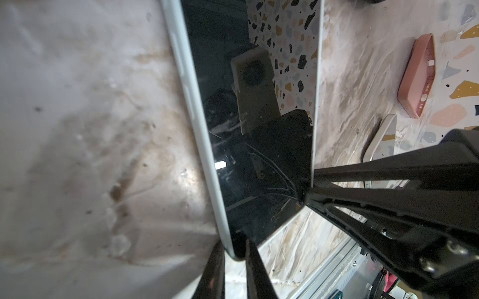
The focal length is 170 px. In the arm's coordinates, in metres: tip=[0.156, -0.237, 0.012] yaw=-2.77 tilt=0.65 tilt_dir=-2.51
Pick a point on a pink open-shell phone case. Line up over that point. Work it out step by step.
Pink open-shell phone case: pixel (416, 90)
Where the gripper would land: (234, 254)
Error right in the image: about 0.374 m
Error up in the image: about 0.089 m
Image right, in the arm's axes = (cos(yaw), sin(yaw)) = (cos(-2.77), sin(-2.77)) = (-0.932, -0.363)
Image up, in the arm's axes = (-sin(yaw), cos(yaw)) = (0.363, -0.932)
Move = error right * image right + error up * image up = 0.374 * (-0.932, -0.363) + 0.089 * (0.363, -0.932) = (-0.316, -0.219) m
New position = tip + move = (0.156, -0.237) + (-0.316, -0.219) = (-0.160, -0.456) m
Distance to move = sqrt((-0.316)^2 + (-0.219)^2) = 0.384 m
Lined up before the move (within 0.02 m)? 0.384 >= 0.02, so no
